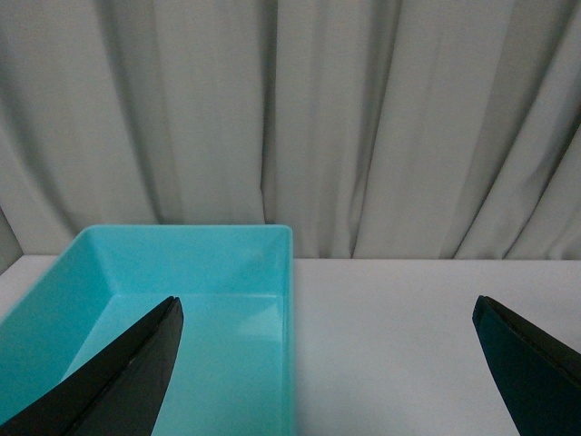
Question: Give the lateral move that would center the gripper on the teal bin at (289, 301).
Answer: left: 10 mm

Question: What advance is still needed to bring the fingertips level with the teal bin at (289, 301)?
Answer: 170 mm

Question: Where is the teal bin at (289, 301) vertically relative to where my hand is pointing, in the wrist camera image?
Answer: down: 154 mm

